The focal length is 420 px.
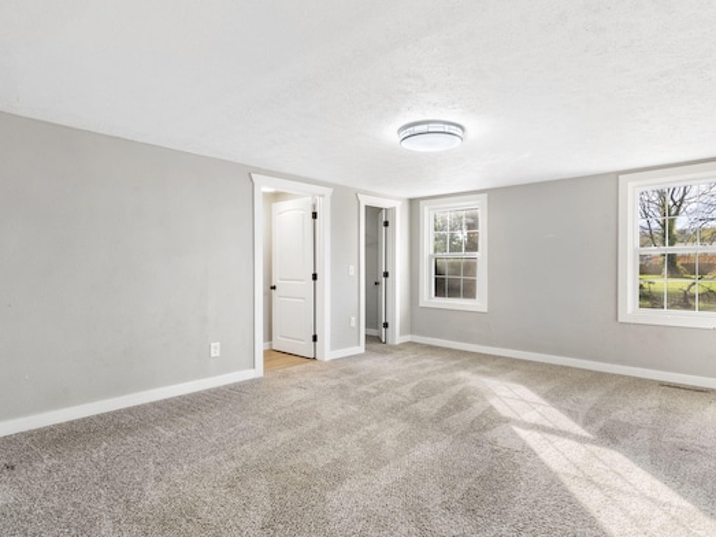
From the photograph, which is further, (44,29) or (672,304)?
(672,304)

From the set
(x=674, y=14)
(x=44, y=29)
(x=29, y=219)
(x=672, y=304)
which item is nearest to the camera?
(x=674, y=14)

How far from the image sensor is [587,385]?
4039 millimetres

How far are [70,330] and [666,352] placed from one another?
5520 millimetres

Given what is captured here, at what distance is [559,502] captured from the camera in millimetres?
2047

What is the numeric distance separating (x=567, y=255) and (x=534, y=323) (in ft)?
3.12

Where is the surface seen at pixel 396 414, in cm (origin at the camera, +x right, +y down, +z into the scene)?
(32, 118, 337)

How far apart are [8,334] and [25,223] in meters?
0.80

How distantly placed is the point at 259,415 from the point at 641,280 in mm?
4171

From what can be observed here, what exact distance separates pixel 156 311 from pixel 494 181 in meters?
4.03

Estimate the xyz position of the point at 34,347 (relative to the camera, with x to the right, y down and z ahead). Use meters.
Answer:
(-2.37, 0.58, 3.25)

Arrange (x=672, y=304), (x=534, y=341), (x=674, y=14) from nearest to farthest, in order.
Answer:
(x=674, y=14) < (x=672, y=304) < (x=534, y=341)

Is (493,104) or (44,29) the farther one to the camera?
(493,104)

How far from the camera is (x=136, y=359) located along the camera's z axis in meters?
3.77

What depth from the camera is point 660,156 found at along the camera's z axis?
387 cm

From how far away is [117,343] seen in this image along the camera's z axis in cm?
366

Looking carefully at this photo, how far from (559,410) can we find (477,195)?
3232 mm

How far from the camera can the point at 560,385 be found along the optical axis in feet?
13.3

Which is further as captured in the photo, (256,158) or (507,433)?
(256,158)

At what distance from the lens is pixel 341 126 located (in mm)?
3263

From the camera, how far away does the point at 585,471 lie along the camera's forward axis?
2347 mm

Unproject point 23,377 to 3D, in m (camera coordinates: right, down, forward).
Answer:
(-2.41, 0.79, 3.20)

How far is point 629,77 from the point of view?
230 centimetres
